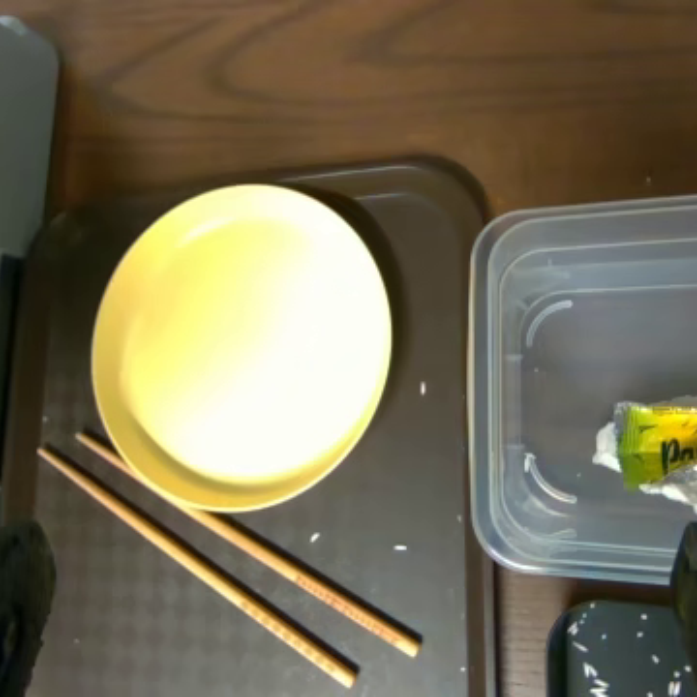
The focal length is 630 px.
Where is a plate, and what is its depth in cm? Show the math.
Location: (241, 330)
Endpoints: (241, 186), (241, 510)
Apparent size = 510 − 186 = 324 px
Real size ≈ 18.7 cm
Distance from the camera = focal length × real size ÷ apparent size = 630 × 18.7 ÷ 324 = 36.4 cm
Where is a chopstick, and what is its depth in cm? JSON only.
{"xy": [293, 637], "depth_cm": 33.8}
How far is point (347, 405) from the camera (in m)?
0.348
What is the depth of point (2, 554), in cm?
8.3
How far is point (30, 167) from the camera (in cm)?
42.7
